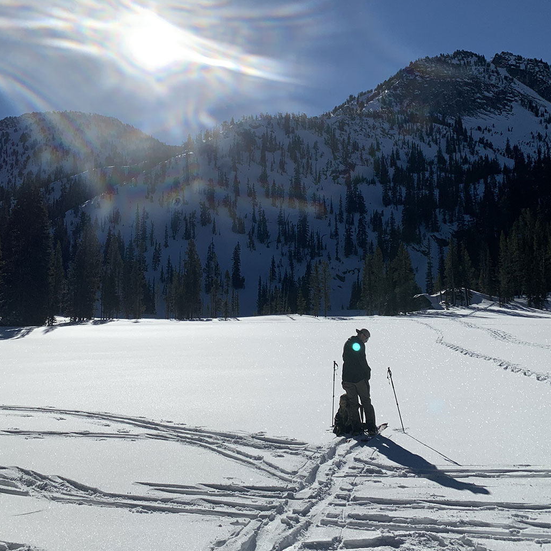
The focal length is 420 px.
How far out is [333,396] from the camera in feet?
30.1

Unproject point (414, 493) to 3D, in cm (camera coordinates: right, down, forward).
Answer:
(178, 279, 558)

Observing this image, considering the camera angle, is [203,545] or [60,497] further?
[60,497]

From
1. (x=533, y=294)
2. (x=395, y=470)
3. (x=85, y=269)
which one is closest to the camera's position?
(x=395, y=470)

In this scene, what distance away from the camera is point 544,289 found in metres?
72.3

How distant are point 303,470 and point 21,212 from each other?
133ft

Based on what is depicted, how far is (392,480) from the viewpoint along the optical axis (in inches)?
236

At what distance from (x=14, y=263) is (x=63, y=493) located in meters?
37.2

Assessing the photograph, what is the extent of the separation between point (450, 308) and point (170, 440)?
7215 centimetres

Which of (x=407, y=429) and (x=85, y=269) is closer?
(x=407, y=429)

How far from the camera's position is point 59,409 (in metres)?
9.59

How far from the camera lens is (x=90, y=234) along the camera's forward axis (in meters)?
59.4

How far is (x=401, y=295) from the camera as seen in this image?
78.6m

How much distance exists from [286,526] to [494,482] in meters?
3.01

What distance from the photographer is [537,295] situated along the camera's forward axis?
234 ft

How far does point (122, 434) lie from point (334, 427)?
13.2ft

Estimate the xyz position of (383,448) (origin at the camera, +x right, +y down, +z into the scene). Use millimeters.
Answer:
(1840, 2955, 7411)

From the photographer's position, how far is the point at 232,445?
733cm

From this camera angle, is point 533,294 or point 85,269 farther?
point 533,294

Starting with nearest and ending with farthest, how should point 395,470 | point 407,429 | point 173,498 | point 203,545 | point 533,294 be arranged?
1. point 203,545
2. point 173,498
3. point 395,470
4. point 407,429
5. point 533,294

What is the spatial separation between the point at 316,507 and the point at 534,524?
7.57ft

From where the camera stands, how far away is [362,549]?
4.24 meters

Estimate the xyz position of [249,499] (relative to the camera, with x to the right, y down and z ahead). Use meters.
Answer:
(-0.33, 2.77, 5.31)
